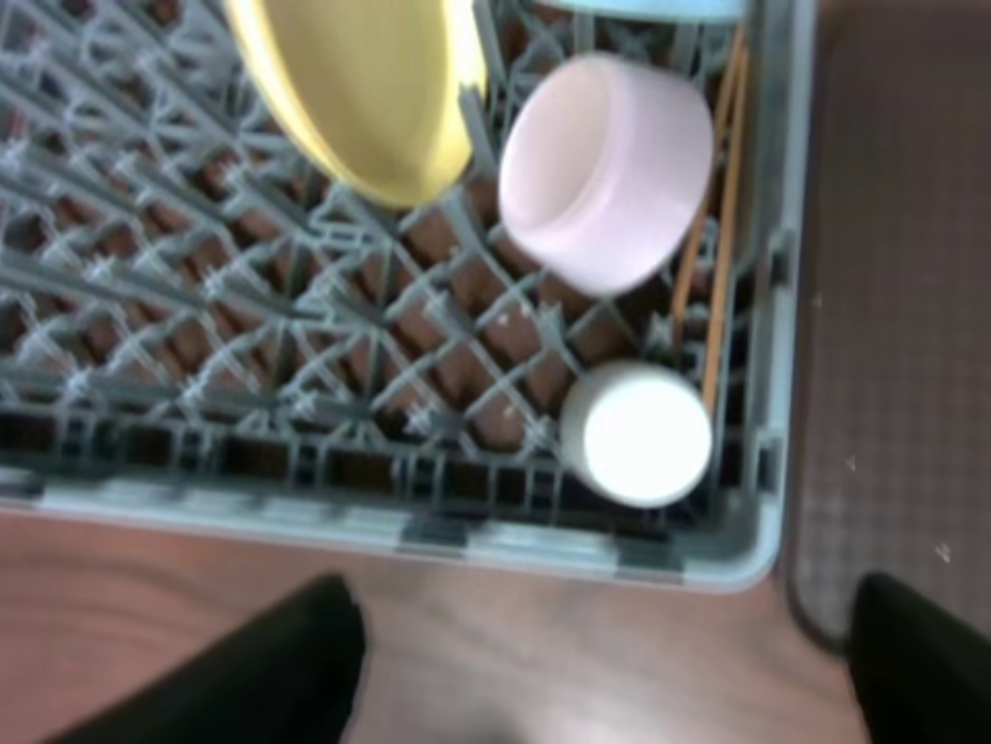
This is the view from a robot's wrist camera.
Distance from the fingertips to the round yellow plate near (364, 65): 0.307 meters.
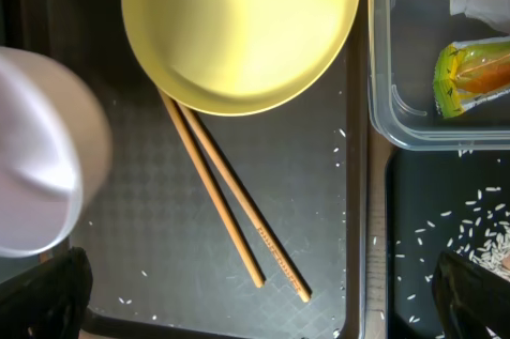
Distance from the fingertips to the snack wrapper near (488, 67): 0.211 meters.
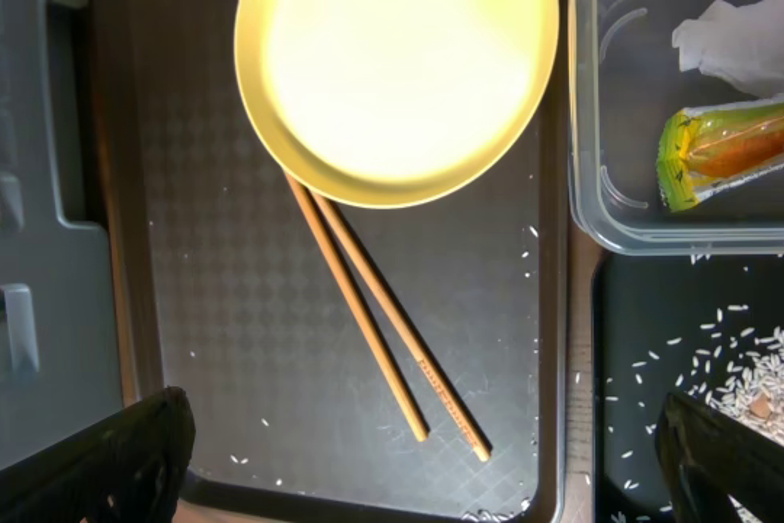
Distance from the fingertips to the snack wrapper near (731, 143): 0.212 meters.
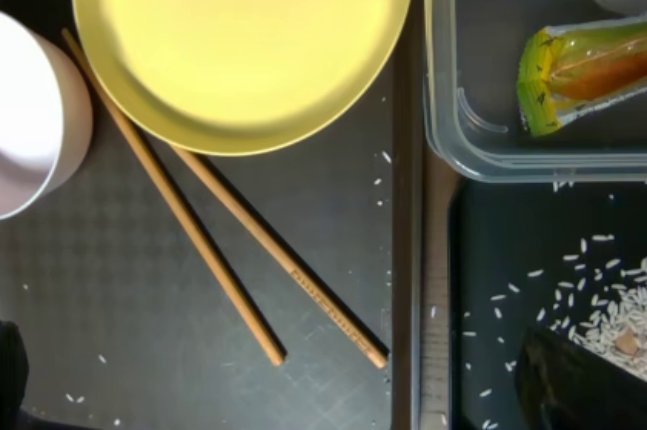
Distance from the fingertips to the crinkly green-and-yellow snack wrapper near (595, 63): 0.211 meters.
